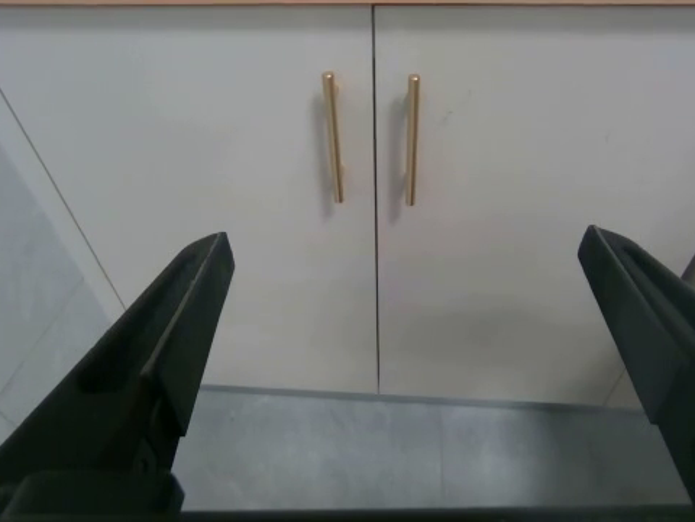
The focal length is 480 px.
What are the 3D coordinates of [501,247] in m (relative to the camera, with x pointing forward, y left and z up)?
(0.578, -0.190, 0.017)

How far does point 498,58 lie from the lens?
424 mm

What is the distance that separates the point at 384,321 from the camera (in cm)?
69.8

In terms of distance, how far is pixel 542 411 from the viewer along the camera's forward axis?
2.937ft

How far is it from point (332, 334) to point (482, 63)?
0.445 m

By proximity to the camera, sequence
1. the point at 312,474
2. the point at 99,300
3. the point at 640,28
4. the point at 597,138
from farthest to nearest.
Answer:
the point at 312,474 → the point at 99,300 → the point at 597,138 → the point at 640,28

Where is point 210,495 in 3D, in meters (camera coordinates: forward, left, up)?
(0.829, 0.238, -0.408)

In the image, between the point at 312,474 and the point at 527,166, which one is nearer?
the point at 527,166

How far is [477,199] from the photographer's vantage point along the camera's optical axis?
53.2cm

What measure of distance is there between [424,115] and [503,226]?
17.2cm

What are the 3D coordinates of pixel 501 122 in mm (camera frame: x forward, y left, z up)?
(466, -153, 138)

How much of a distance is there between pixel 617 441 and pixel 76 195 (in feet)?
3.162

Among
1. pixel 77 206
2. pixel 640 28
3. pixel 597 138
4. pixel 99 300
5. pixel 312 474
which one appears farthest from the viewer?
pixel 312 474

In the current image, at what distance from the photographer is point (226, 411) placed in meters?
0.931

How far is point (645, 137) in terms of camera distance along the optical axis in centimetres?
45.8

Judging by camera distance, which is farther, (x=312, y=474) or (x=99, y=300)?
(x=312, y=474)

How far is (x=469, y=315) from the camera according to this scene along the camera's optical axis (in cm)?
66.9

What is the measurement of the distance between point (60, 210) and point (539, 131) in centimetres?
57.8

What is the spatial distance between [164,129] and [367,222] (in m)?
0.244

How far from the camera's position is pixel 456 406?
35.94 inches

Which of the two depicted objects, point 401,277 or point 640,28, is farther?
point 401,277

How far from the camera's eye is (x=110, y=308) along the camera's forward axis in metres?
0.735

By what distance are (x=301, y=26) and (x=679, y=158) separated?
0.399 meters
